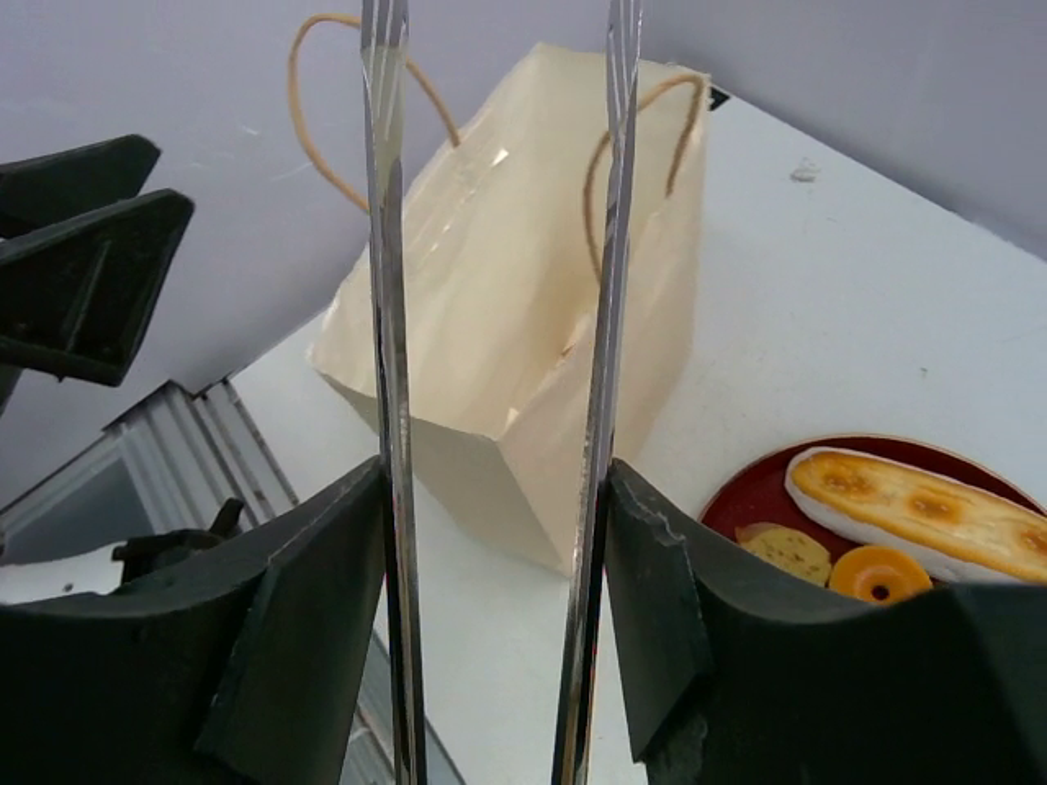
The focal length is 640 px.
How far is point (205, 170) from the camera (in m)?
0.621
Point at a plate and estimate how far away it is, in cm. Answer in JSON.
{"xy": [754, 497], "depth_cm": 54.9}
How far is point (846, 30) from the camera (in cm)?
61.1
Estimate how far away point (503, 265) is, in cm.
48.5
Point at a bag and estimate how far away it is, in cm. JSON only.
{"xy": [503, 249], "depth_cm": 47.7}
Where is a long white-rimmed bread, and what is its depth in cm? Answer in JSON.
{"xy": [966, 532], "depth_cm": 46.2}
